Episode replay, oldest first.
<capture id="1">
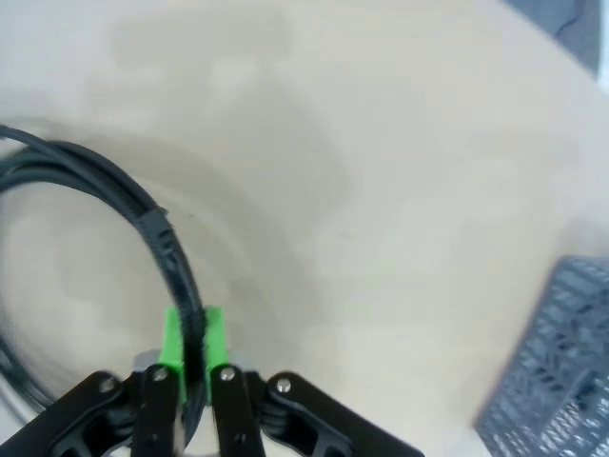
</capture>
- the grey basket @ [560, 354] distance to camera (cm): 21
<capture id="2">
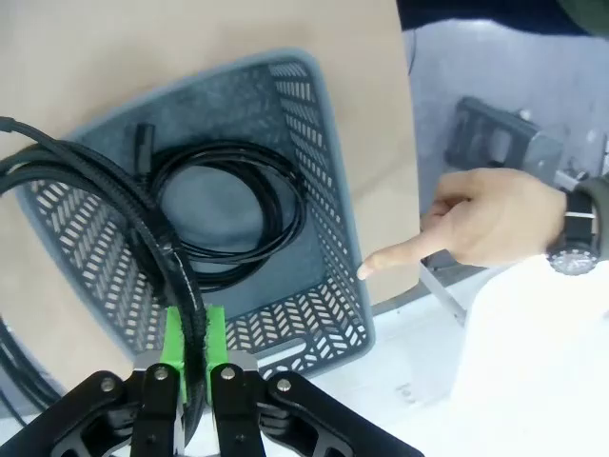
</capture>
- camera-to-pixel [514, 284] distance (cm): 59
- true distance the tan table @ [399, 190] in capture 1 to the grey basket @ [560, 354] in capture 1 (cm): 19
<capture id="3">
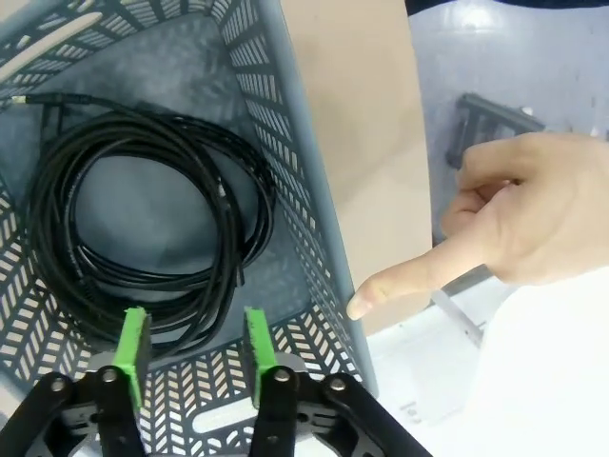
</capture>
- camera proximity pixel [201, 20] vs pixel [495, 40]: pixel [201, 20]
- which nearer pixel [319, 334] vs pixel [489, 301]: pixel [319, 334]
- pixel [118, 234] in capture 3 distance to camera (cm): 26
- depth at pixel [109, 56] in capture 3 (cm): 19
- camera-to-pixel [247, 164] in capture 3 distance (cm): 25
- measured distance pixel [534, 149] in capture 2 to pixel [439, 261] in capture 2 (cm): 85
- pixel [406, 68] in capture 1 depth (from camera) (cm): 15
